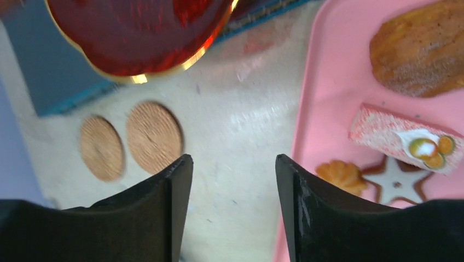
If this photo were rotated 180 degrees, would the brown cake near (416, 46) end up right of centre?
no
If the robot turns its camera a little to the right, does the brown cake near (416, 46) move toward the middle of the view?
yes
